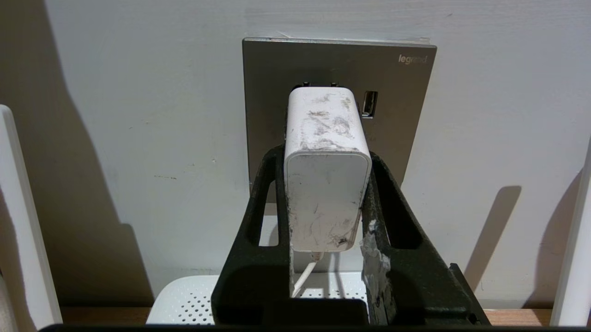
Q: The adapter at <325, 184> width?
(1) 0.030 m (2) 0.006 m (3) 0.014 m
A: 1
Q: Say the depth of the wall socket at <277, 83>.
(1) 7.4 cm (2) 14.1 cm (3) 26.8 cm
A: 2
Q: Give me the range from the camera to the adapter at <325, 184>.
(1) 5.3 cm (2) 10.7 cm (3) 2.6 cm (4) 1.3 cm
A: 2
